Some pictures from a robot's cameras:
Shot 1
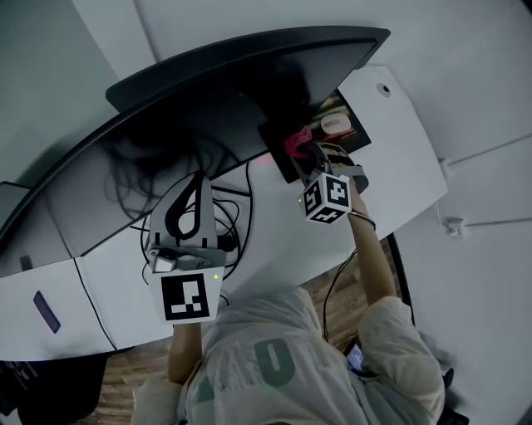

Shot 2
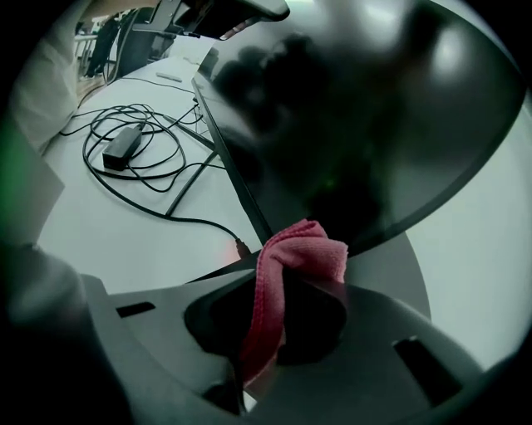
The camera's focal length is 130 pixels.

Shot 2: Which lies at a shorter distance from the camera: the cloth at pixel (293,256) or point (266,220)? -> cloth at pixel (293,256)
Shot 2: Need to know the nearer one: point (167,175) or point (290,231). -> point (290,231)
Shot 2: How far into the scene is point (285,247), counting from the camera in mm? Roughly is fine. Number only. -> 102
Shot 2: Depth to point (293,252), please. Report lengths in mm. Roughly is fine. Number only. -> 99
